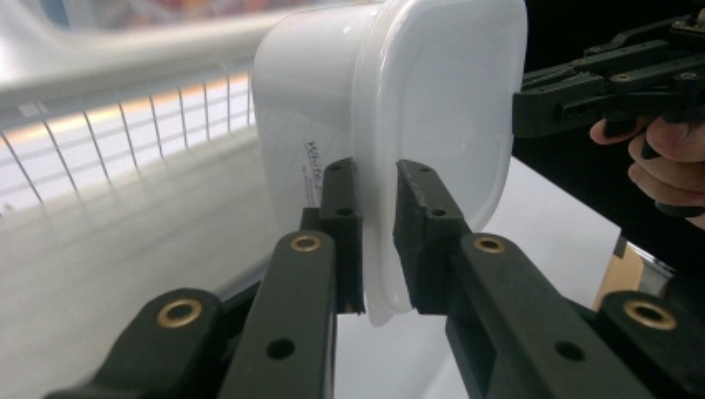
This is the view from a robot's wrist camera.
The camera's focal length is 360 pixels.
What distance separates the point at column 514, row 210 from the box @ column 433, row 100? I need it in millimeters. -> 338
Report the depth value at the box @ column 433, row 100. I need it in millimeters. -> 159
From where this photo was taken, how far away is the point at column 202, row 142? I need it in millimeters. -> 378
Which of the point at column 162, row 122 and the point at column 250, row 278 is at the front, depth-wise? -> point at column 250, row 278
